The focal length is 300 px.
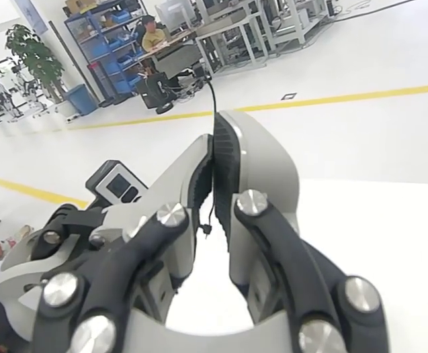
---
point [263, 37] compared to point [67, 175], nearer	Point [67, 175]
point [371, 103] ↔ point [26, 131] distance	5.96m
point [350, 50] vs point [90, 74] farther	Point [90, 74]
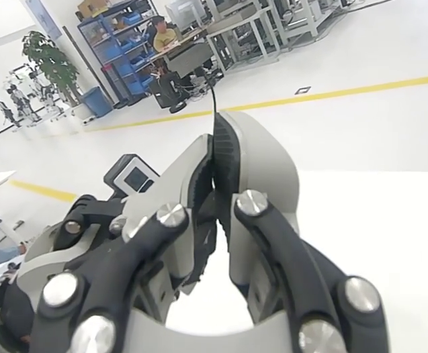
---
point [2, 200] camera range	3.93m
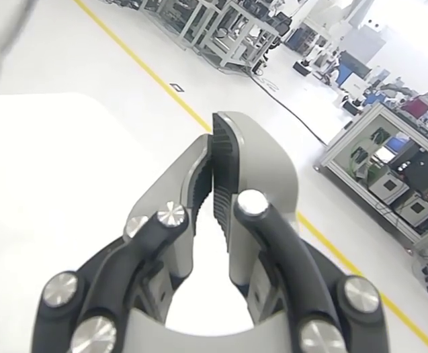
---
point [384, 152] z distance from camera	3.23m
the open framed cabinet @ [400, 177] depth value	3.08m
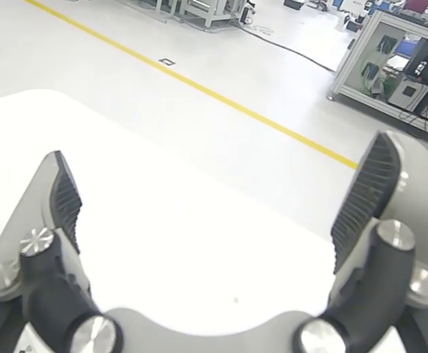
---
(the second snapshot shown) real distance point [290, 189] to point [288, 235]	0.02m
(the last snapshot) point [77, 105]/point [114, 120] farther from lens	Point [114, 120]
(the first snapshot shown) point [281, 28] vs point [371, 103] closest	Point [371, 103]
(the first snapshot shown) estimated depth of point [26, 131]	5.65m
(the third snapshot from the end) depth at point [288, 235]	0.08m
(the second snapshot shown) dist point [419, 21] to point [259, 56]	1.89m
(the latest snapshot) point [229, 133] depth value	2.06m
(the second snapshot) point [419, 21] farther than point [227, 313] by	2.21m
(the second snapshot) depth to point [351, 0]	3.98m
